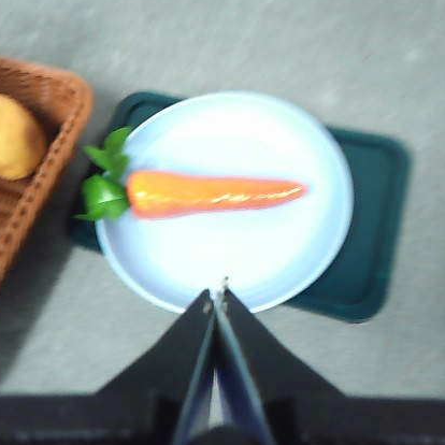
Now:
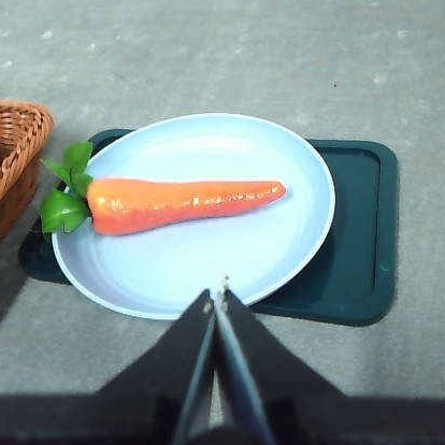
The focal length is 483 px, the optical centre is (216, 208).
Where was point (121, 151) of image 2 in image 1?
[156, 130]
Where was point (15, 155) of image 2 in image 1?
[61, 139]
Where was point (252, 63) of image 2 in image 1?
[285, 17]
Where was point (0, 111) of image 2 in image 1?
[40, 79]
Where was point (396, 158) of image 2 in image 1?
[411, 158]
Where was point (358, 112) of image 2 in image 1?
[384, 96]
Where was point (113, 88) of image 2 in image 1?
[142, 33]
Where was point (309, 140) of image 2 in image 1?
[332, 130]
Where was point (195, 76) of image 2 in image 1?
[226, 28]
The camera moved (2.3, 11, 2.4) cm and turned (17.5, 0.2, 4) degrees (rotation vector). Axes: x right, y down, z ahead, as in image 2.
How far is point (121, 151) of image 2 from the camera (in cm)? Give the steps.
Match in image 1: (156, 130)
Lens distortion: small
With the camera's turn undone = (156, 130) rotated by (-17.5, -0.2, -4) degrees = (154, 283)
Disparity in y = 283 - 151 = 132 px
Pixels from centre = 283 - 208 = 75 px
Depth = (focal length * move down - pixels from centre * move ahead) / disparity = (483 * 11 - 75 * 2.4) / 132 = (5313 - 180) / 132 = 5133 / 132 = 38.9 cm
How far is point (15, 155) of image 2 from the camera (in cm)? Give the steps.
Match in image 1: (61, 139)
Lens distortion: small
With the camera's turn undone = (61, 139) rotated by (-17.5, -0.2, -4) degrees = (59, 299)
Disparity in y = 299 - 155 = 144 px
Pixels from centre = 299 - 208 = 91 px
Depth = (focal length * move down - pixels from centre * move ahead) / disparity = (483 * 11 - 91 * 2.4) / 144 = (5313 - 218.4) / 144 = 5094.6 / 144 = 35.4 cm
